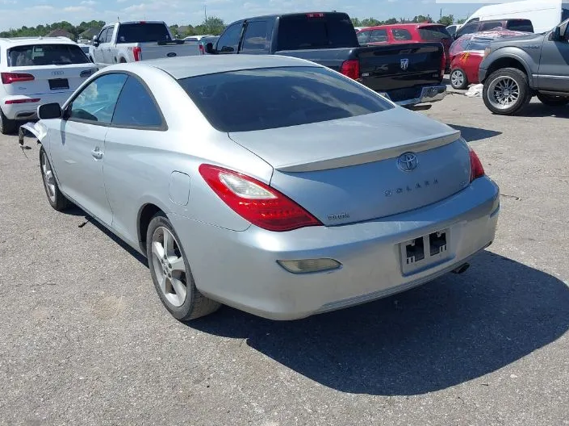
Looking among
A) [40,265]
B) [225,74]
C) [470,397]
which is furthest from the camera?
[40,265]

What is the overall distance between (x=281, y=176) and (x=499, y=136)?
699 centimetres

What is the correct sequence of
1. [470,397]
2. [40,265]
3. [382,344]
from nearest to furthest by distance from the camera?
[470,397] < [382,344] < [40,265]

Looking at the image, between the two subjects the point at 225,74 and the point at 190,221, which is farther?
the point at 225,74

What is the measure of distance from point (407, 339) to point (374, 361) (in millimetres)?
311

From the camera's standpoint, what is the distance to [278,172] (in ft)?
9.52

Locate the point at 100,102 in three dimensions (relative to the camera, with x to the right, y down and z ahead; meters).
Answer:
(-1.45, -0.87, 4.63)

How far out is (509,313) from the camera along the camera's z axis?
364 centimetres

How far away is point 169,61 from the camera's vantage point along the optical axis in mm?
4437

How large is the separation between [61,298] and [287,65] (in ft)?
7.62

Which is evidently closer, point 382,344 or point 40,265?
point 382,344

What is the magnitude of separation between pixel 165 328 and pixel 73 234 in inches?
88.1

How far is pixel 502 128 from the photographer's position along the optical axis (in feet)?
31.6

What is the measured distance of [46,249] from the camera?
16.7 feet

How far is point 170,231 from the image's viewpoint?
3483 mm

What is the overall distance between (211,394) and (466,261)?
1.61m

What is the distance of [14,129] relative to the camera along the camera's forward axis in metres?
11.4

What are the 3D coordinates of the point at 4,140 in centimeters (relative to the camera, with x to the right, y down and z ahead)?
(-512, -132, 1078)

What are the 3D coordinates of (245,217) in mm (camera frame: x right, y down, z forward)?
(-190, 22, 2894)

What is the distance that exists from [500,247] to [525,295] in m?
0.87

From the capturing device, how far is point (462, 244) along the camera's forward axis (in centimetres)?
330

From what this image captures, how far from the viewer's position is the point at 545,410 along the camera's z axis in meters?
2.73

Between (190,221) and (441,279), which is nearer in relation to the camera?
(190,221)
